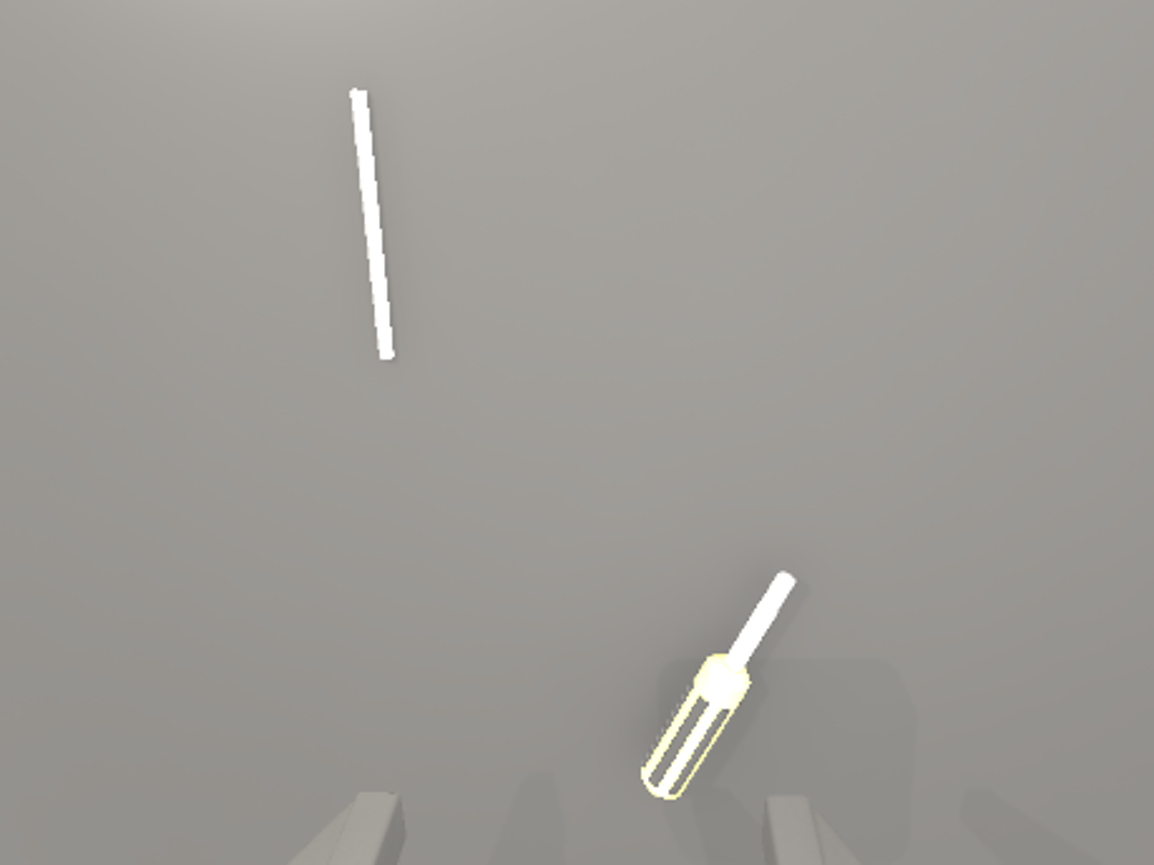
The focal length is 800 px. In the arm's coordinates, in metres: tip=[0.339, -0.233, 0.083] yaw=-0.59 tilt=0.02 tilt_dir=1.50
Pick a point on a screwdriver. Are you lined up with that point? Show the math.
Screwdriver: at (707, 705)
Where the gripper would land: (610, 548)
Error right in the image ≈ 0.027 m
Error up in the image ≈ -0.040 m
Image right, in the arm's axes = (cos(yaw), sin(yaw)) = (cos(-0.59), sin(-0.59)) = (0.831, -0.556)
Image up, in the arm's axes = (-sin(yaw), cos(yaw)) = (0.556, 0.831)
Move = error right * image right + error up * image up = 0.027 * (0.831, -0.556) + (-0.040) * (0.556, 0.831) = (0.000, -0.048) m
Target = tip + move = (0.339, -0.233) + (0.000, -0.048) = (0.339, -0.281) m
Length of the move = sqrt(0.000^2 + (-0.048)^2) = 0.048 m
Lined up (within 0.02 m)? 0.048 >= 0.02, so no
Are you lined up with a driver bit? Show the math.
Driver bit: at (373, 222)
Where the gripper would land: (610, 548)
Error right in the image ≈ -0.052 m
Error up in the image ≈ 0.083 m
Image right, in the arm's axes = (cos(yaw), sin(yaw)) = (cos(-0.59), sin(-0.59)) = (0.831, -0.556)
Image up, in the arm's axes = (-sin(yaw), cos(yaw)) = (0.556, 0.831)
Move = error right * image right + error up * image up = -0.052 * (0.831, -0.556) + 0.083 * (0.556, 0.831) = (0.003, 0.098) m
Target = tip + move = (0.339, -0.233) + (0.003, 0.098) = (0.342, -0.135) m
Length of the move = sqrt(0.003^2 + 0.098^2) = 0.098 m
Lined up (within 0.02 m)? 0.098 >= 0.02, so no
